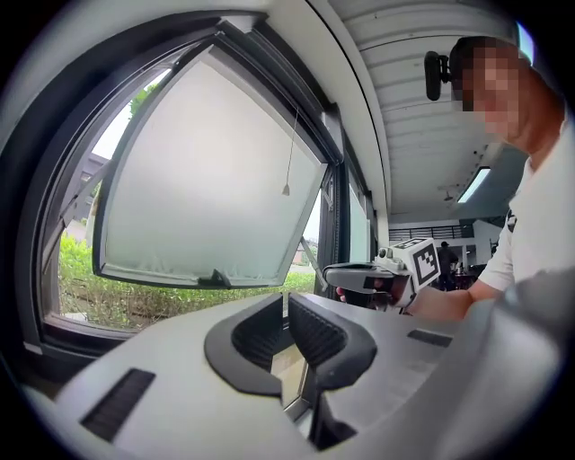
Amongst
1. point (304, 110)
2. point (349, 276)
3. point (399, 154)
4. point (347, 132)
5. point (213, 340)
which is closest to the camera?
point (213, 340)

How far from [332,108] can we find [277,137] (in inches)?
34.65

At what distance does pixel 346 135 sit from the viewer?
48.35 inches

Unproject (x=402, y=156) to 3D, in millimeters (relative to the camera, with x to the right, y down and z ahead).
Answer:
(1730, -1079, 1515)

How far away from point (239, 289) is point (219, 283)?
11.4 centimetres

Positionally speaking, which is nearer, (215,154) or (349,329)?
(349,329)

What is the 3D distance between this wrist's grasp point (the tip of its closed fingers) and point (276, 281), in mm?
656

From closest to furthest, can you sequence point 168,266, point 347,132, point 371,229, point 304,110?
point 168,266 → point 304,110 → point 347,132 → point 371,229

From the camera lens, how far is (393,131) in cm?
120.6

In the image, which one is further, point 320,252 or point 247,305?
point 320,252

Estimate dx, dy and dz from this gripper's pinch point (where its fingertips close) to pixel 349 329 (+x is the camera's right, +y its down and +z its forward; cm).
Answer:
(2.3, -0.4, -5.6)

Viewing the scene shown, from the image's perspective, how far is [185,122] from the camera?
0.938 ft

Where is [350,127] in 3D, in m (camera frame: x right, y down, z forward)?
(0.660, -1.039, 1.114)

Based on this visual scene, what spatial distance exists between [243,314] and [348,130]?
1.68m

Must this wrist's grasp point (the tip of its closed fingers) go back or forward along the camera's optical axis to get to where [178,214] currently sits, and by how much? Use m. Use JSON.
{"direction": "forward", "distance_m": 0.250}

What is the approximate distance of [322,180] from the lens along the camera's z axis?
2.424 feet

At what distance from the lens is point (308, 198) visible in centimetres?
76.3

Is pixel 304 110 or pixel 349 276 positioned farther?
pixel 304 110

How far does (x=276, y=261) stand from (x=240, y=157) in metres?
0.54

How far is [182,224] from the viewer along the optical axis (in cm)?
37.6

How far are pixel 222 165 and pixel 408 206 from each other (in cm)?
407.3

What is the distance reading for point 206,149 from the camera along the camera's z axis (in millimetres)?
358

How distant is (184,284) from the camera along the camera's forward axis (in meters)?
0.38

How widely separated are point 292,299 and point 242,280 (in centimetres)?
54.6

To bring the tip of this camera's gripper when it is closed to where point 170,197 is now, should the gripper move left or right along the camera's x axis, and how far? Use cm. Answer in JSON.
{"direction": "left", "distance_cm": 35.6}

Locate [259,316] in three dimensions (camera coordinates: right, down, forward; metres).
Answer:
(-0.017, 0.055, 0.075)

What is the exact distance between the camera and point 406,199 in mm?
2472
